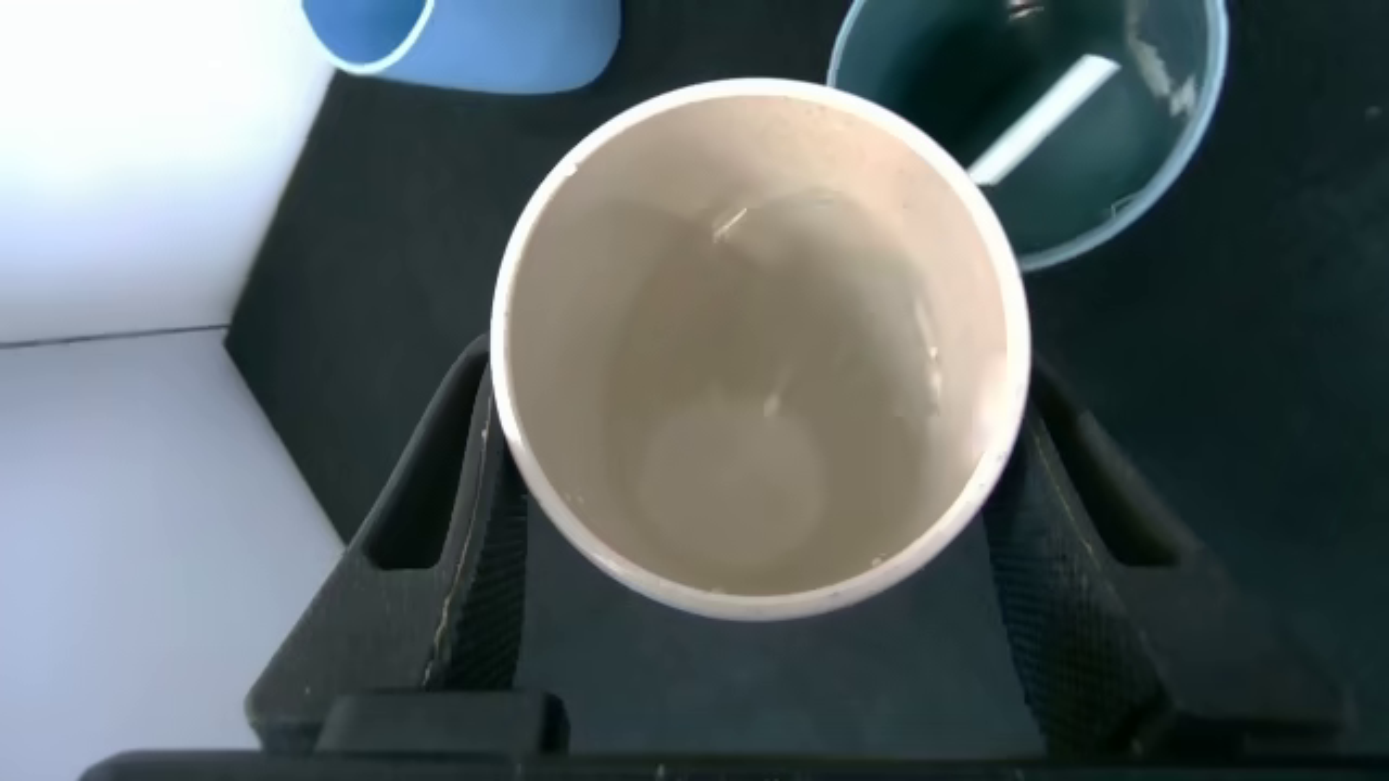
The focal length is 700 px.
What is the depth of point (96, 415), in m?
0.436
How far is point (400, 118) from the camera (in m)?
0.372
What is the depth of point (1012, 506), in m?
0.098
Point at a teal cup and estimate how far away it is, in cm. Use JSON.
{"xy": [914, 46], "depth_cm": 16.2}
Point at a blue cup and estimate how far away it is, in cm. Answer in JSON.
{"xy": [517, 46], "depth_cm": 24.4}
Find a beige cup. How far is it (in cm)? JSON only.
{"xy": [765, 354], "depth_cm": 14.0}
